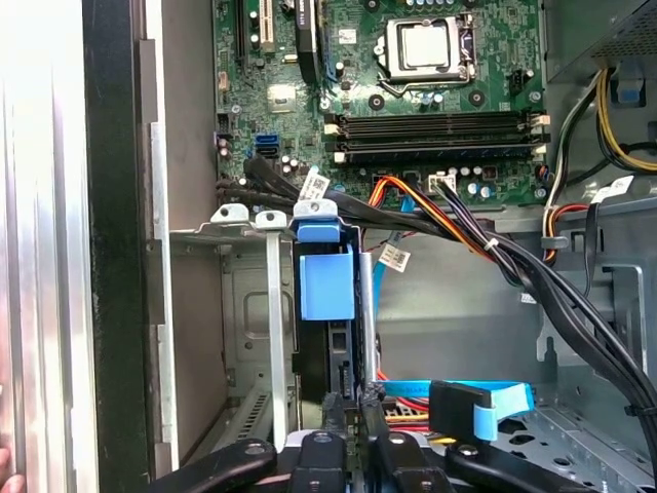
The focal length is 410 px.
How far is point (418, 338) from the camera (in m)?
0.319
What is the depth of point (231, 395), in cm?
31.0
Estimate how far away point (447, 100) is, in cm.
30.3
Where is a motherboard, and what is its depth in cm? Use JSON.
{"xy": [356, 91], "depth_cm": 30.4}
